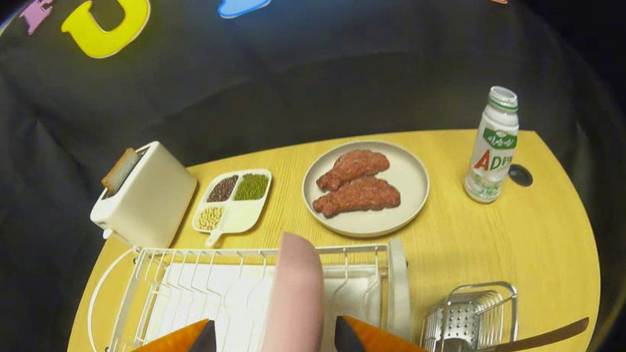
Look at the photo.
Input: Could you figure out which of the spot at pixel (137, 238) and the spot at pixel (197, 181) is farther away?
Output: The spot at pixel (197, 181) is deeper.
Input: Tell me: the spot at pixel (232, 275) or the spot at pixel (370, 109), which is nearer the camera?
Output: The spot at pixel (232, 275) is in front.
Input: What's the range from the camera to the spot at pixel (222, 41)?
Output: Maybe 410 mm.
